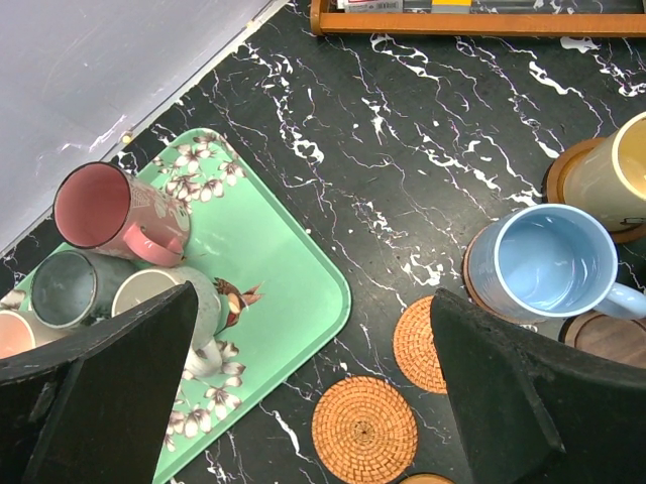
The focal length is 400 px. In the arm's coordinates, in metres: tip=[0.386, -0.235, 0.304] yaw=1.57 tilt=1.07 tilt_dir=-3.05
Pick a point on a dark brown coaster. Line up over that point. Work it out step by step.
Dark brown coaster: at (611, 338)
Where the gripper would land: (360, 312)
Gap right in the picture ≈ 0.237 m
Gap up in the picture ≈ -0.025 m
Picture right, in the arm's axes = (cos(yaw), sin(yaw)) = (cos(1.57), sin(1.57)) = (0.001, 1.000)
Picture up, in the arm's axes = (-sin(yaw), cos(yaw)) = (-1.000, 0.001)
Move = gap right * picture right + gap up * picture up = 0.237 * (0.001, 1.000) + (-0.025) * (-1.000, 0.001) = (0.025, 0.237) m
Goal = tip + move = (0.386, -0.235) + (0.025, 0.237) = (0.411, 0.002) m
Length of the move = sqrt(0.025^2 + 0.237^2) = 0.238 m
Already lined up (within 0.02 m)? 0.238 >= 0.02, so no
